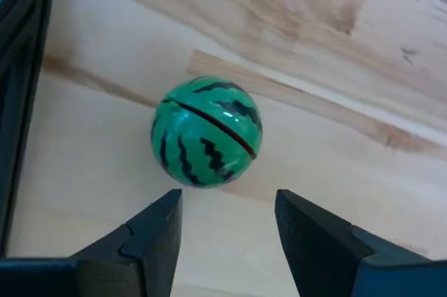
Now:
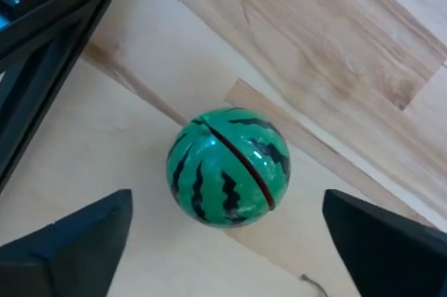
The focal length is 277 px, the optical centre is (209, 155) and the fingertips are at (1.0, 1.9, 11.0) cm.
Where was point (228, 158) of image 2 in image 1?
[202, 125]
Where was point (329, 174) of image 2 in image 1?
[300, 112]
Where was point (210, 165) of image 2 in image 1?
[188, 135]
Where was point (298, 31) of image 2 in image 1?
out of view
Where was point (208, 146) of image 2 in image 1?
[183, 120]
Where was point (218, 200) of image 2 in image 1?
[205, 163]
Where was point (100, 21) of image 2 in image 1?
[47, 32]
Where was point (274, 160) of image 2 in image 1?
[242, 114]
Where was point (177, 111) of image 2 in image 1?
[146, 96]
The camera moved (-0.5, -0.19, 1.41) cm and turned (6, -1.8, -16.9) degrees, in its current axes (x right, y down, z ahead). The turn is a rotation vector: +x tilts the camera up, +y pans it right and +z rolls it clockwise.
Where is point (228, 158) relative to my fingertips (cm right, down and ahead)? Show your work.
In image 1: (202, 125)
Lens distortion: small
With the camera's turn undone = (202, 125) rotated by (-6, 1.8, 16.9) degrees = (215, 154)
Shift in x = 215 - 228 = -13 px
Pixels from centre = 215 - 209 = 6 px
Depth = (focal length × move right - pixels from centre × move ahead) / shift = (277 × (-0.5) - 6 × 1.41) / (-13) = (-138.5 - 8.46) / (-13) = -146.96 / (-13) = 11.3 cm
Right of the camera = (x - centre x) × depth / focal length = (228 - 209) × 11.3 / 277 = 0.8 cm
Down from the camera = (y - centre y) × depth / focal length = (158 - 155) × 11.3 / 277 = 0.1 cm
Offset = (right, down, depth) - fingertips = (0.8, 0.1, 11.3) - (1.0, 1.9, 11.0) = (-0.2, -1.8, 0.3) cm
Is that point where the fingertips would close? maybe
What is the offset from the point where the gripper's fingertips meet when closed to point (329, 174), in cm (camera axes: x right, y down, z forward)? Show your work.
In image 1: (300, 112)
Lens distortion: small
With the camera's turn undone = (300, 112) rotated by (-6, 1.8, 16.9) degrees = (314, 170)
Shift in x = 314 - 329 = -15 px
Pixels from centre = 314 - 209 = 105 px
Depth = (focal length × move right - pixels from centre × move ahead) / shift = (277 × (-0.5) - 105 × 1.41) / (-15) = (-138.5 - 148.05) / (-15) = -286.55 / (-15) = 19.1 cm
Right of the camera = (x - centre x) × depth / focal length = (329 - 209) × 19.1 / 277 = 8.3 cm
Down from the camera = (y - centre y) × depth / focal length = (174 - 155) × 19.1 / 277 = 1.3 cm
Offset = (right, down, depth) - fingertips = (8.3, 1.3, 19.1) - (1.0, 1.9, 11.0) = (7.3, -0.6, 8.1) cm
Is that point where the fingertips would close? no
